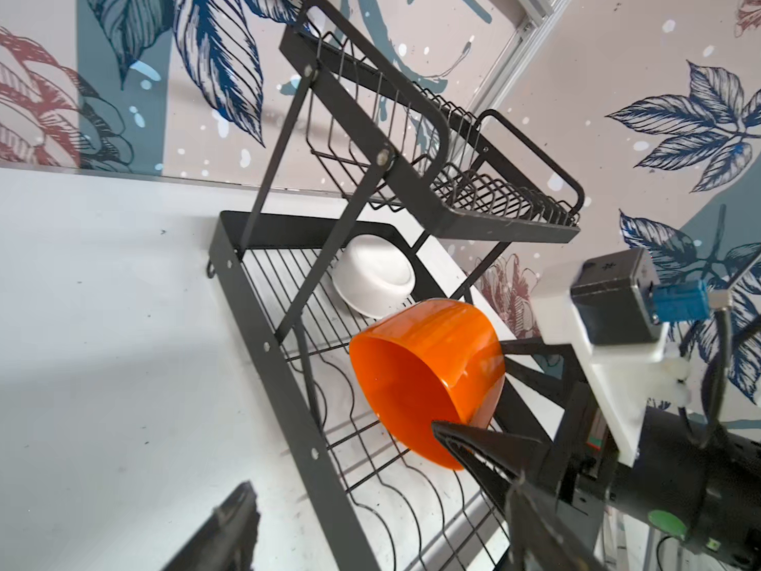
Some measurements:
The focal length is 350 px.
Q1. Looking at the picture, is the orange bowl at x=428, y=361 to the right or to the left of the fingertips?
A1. right

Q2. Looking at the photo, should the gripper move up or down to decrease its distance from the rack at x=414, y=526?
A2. down

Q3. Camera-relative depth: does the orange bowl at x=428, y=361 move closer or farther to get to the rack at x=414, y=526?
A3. farther

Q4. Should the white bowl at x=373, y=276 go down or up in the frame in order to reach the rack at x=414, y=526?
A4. down

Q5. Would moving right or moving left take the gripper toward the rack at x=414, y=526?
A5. right

